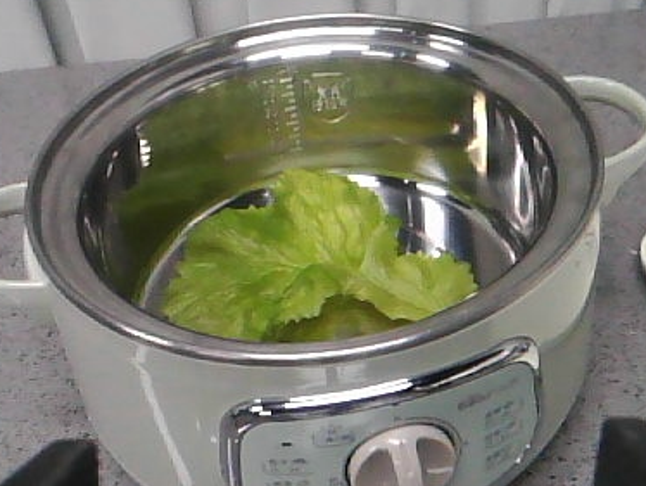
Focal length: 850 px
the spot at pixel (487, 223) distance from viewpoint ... 43.8 centimetres.
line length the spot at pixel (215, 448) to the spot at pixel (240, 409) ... 2.5 centimetres.
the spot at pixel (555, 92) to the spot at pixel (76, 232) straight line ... 21.5 centimetres.
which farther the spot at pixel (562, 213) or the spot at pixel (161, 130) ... The spot at pixel (161, 130).
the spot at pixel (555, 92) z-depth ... 38.3 centimetres.
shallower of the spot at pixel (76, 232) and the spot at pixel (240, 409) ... The spot at pixel (240, 409).
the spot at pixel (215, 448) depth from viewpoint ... 30.3 centimetres.
